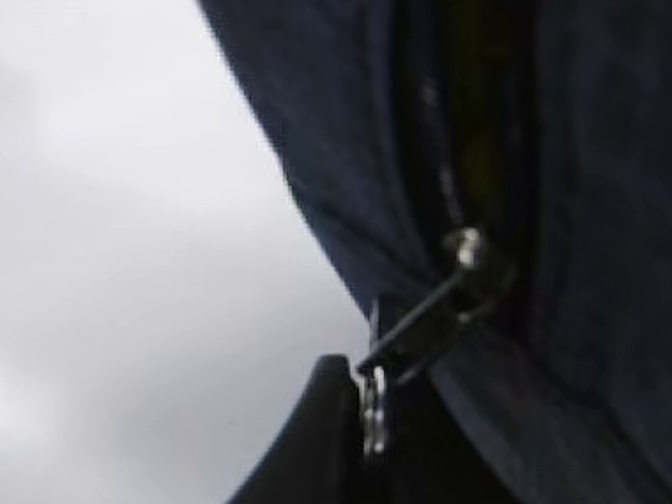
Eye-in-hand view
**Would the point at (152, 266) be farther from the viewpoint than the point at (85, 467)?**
yes

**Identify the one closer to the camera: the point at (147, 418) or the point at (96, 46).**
the point at (147, 418)

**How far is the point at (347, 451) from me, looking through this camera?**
0.092m

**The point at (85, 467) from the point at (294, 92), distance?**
0.146m

